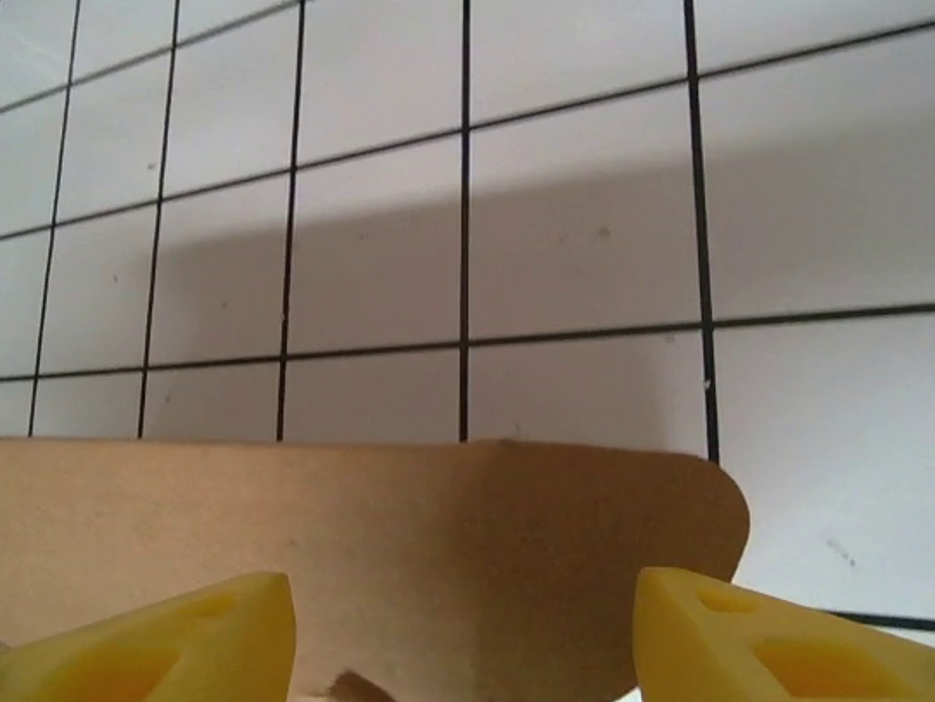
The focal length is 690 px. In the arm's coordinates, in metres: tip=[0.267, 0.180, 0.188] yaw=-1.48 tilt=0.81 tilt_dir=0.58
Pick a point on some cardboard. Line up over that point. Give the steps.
Cardboard: at (462, 576)
Spot straight below the gripper: (508, 594)
Offset right in the image ~ -0.007 m
Offset up in the image ~ 0.003 m
Image right, in the arm's axes = (cos(yaw), sin(yaw)) = (cos(-1.48), sin(-1.48)) = (0.091, -0.996)
Image up, in the arm's axes = (-sin(yaw), cos(yaw)) = (0.996, 0.091)
Move = offset right * image right + offset up * image up = -0.007 * (0.091, -0.996) + 0.003 * (0.996, 0.091) = (0.002, 0.007) m
Goal = tip + move = (0.267, 0.180) + (0.002, 0.007) = (0.269, 0.187) m
Distance to move = sqrt(0.002**2 + 0.007**2) = 0.007 m
Lined up already (within 0.02 m)? 0.007 < 0.02, so yes
